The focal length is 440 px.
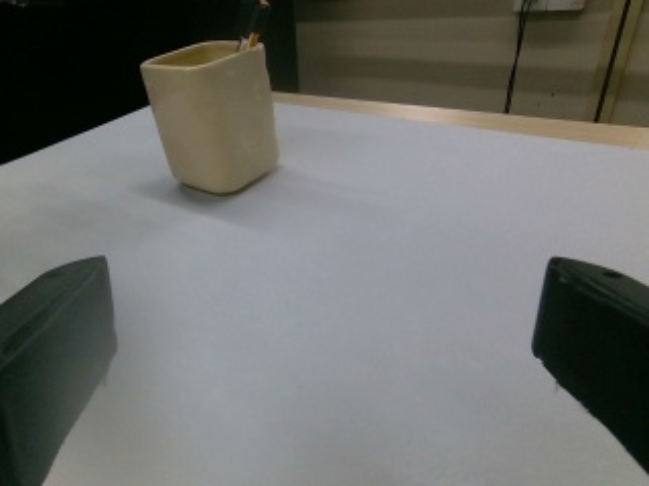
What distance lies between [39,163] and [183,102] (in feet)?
0.928

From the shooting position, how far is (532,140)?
0.407 m

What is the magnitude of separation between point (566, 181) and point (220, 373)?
11.31 inches

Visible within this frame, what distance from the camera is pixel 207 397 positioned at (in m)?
0.209

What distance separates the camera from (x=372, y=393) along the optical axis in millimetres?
204

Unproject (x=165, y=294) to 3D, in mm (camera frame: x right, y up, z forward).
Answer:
(-103, -33, 274)

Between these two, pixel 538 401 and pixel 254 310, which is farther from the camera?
pixel 254 310

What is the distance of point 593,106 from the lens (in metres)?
1.337

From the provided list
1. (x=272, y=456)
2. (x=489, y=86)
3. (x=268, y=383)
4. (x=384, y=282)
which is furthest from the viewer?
(x=489, y=86)

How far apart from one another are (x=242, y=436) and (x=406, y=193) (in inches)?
8.88

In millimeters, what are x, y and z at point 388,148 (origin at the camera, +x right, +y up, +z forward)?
(59, 89, 422)

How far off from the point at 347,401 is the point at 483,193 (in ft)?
0.678

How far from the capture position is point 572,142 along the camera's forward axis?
15.61 inches

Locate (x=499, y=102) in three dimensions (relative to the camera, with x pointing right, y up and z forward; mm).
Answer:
(549, 446, 1445)

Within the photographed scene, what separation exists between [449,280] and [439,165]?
0.153 meters

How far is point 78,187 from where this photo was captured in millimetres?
422

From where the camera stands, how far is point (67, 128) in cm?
80.5

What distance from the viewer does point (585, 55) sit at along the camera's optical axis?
4.199ft

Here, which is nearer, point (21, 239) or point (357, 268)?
point (357, 268)

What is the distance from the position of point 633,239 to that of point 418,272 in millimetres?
130

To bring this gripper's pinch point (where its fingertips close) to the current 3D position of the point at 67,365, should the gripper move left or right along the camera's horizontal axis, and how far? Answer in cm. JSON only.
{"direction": "left", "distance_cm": 4.0}

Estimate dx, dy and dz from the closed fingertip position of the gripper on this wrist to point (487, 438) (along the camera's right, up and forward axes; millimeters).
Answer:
(68, -71, 72)

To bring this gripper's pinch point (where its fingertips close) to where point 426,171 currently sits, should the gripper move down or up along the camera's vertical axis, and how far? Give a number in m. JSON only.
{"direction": "up", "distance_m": 0.069}

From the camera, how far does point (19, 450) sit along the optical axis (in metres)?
0.057

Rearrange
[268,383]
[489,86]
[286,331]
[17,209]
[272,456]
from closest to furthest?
[272,456] → [268,383] → [286,331] → [17,209] → [489,86]

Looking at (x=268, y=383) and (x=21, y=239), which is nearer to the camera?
(x=268, y=383)

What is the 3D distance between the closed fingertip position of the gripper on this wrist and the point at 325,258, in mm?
179
